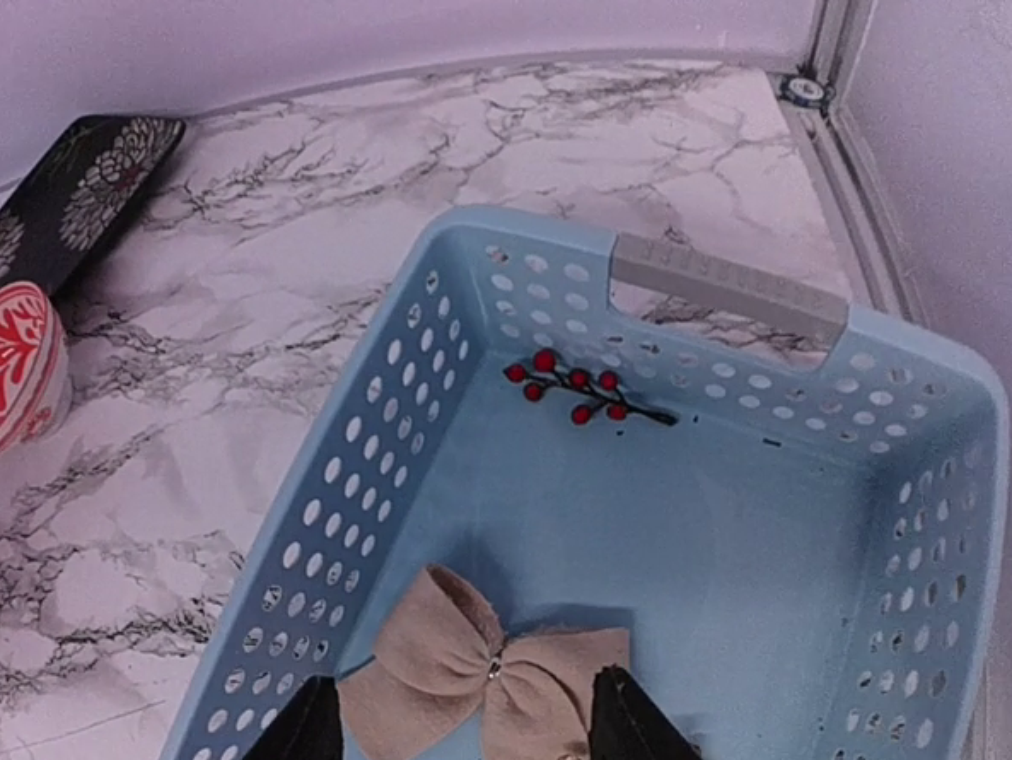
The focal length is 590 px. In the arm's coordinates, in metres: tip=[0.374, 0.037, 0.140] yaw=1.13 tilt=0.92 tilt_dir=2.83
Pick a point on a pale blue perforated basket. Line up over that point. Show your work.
Pale blue perforated basket: at (790, 545)
Going straight down, the gripper lands at: (517, 688)
Offset right in the picture ≈ 0.112 m
Offset up in the picture ≈ 0.043 m
Picture right, in the arm's axes = (cos(yaw), sin(yaw)) = (cos(1.13), sin(1.13)) = (0.427, 0.904)
Picture up, in the arm's axes = (-sin(yaw), cos(yaw)) = (-0.904, 0.427)
Move = offset right × picture right + offset up × picture up = 0.112 × (0.427, 0.904) + 0.043 × (-0.904, 0.427) = (0.009, 0.120) m
Target = tip + move = (0.374, 0.037) + (0.009, 0.120) = (0.383, 0.157) m
Distance to move = √(0.009² + 0.120²) = 0.120 m
Lined up already (within 0.02 m)? 0.120 ≥ 0.02, so no
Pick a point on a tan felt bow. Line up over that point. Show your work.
Tan felt bow: at (446, 661)
Going straight down, the gripper lands at: (517, 688)
Offset right in the picture ≈ -0.025 m
Offset up in the picture ≈ 0.010 m
Picture right, in the arm's axes = (cos(yaw), sin(yaw)) = (cos(1.13), sin(1.13)) = (0.427, 0.904)
Picture up, in the arm's axes = (-sin(yaw), cos(yaw)) = (-0.904, 0.427)
Move = offset right × picture right + offset up × picture up = -0.025 × (0.427, 0.904) + 0.010 × (-0.904, 0.427) = (-0.020, -0.018) m
Target = tip + move = (0.374, 0.037) + (-0.020, -0.018) = (0.354, 0.019) m
Distance to move = √((-0.020)² + (-0.018)²) = 0.027 m
Lined up already (within 0.02 m)? 0.027 ≥ 0.02, so no
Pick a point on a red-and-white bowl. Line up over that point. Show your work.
Red-and-white bowl: at (2, 385)
Going straight down, the gripper lands at: (517, 688)
Offset right in the picture ≈ -0.323 m
Offset up in the picture ≈ 0.157 m
Picture right, in the arm's axes = (cos(yaw), sin(yaw)) = (cos(1.13), sin(1.13)) = (0.427, 0.904)
Picture up, in the arm's axes = (-sin(yaw), cos(yaw)) = (-0.904, 0.427)
Move = offset right × picture right + offset up × picture up = -0.323 × (0.427, 0.904) + 0.157 × (-0.904, 0.427) = (-0.280, -0.225) m
Target = tip + move = (0.374, 0.037) + (-0.280, -0.225) = (0.094, -0.188) m
Distance to move = √((-0.280)² + (-0.225)²) = 0.359 m
Lined up already (within 0.02 m)? 0.359 ≥ 0.02, so no
